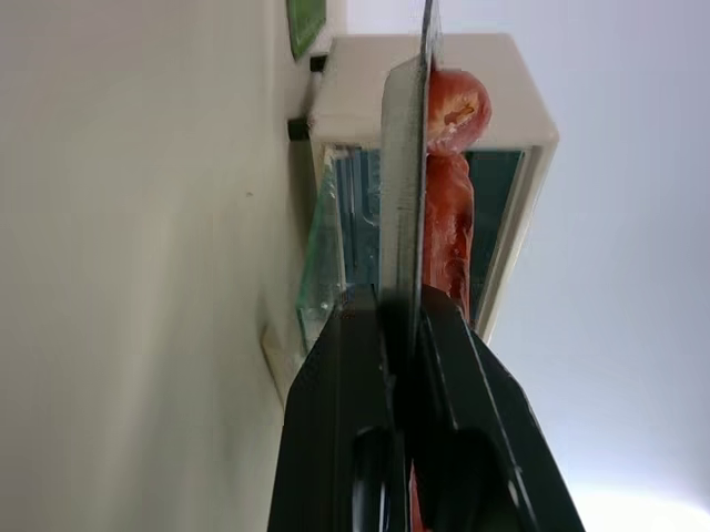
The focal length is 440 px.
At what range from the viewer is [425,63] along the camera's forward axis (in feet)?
0.268

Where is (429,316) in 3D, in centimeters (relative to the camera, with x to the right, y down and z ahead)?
(1.3, 0.8, 7.3)

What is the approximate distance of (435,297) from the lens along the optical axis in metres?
0.078

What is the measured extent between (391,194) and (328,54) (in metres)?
0.328

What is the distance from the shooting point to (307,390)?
0.065 m

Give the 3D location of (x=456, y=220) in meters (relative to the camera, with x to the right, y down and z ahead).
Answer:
(0.027, -0.013, 0.116)

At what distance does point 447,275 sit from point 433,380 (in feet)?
0.183

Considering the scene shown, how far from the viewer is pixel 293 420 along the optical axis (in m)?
0.062

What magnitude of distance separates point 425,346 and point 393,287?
0.041 feet

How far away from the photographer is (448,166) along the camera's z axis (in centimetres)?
11.7

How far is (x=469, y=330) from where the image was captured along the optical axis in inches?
2.80

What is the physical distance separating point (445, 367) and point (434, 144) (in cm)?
6.9

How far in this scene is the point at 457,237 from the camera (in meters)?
0.116

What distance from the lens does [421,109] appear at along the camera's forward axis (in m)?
0.076

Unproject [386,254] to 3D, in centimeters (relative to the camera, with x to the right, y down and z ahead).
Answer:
(0.6, -0.2, 7.8)

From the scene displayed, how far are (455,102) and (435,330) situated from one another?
6.7cm

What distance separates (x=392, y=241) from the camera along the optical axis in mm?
77
